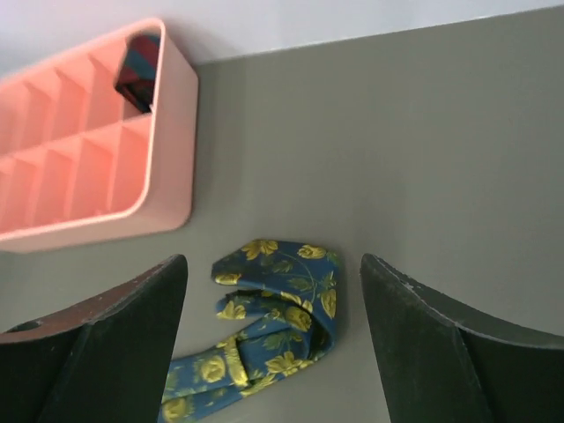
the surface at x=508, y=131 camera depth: 0.30 metres
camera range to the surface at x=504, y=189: 0.28 metres
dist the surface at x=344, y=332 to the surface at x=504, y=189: 0.18 metres
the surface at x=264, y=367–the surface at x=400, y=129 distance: 0.25 metres
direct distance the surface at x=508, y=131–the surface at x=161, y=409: 0.40 metres
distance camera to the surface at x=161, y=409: 0.32 metres
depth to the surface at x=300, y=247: 0.32 metres
